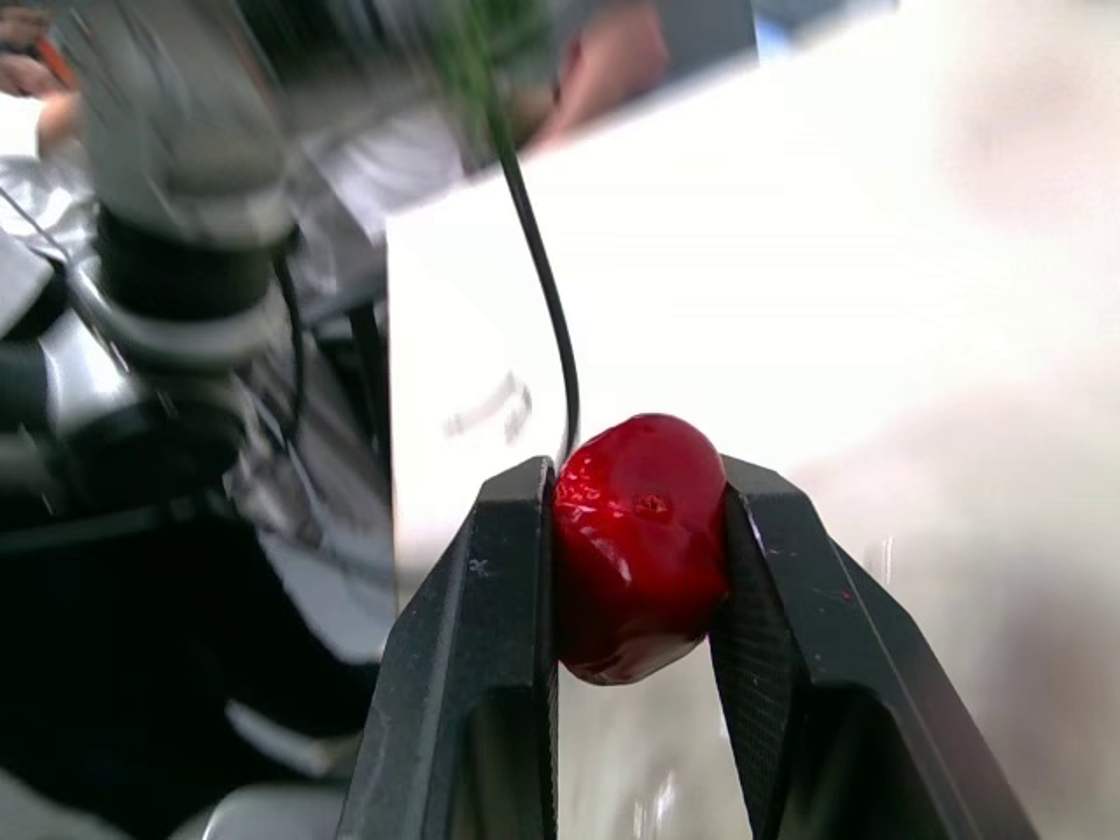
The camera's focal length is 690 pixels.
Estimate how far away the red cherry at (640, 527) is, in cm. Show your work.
Physical size ≈ 3.1 cm
Edge pixels: (637, 415), (645, 676)
Size in the image = √((645 - 637)² + (676 - 415)²) = 261 px
Depth = focal length · physical size / size in the image = 690 · 3.1 / 261 = 8.2 cm
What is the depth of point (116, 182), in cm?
19.0
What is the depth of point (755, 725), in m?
0.068
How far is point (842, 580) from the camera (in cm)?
6.5
